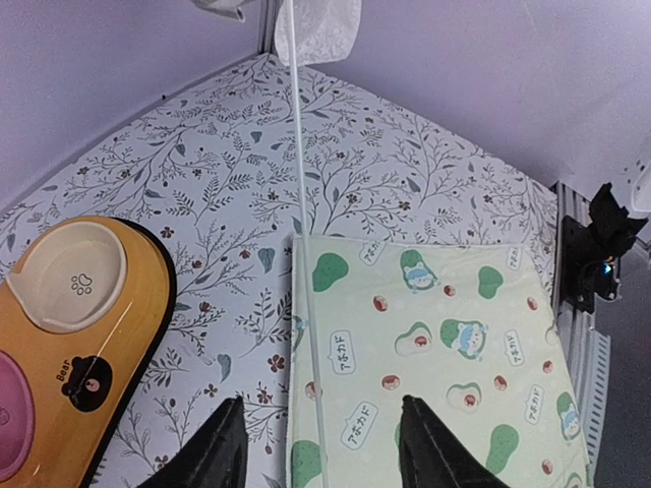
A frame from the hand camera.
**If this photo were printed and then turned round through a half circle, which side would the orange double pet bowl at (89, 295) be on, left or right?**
right

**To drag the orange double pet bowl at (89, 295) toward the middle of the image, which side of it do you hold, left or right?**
right

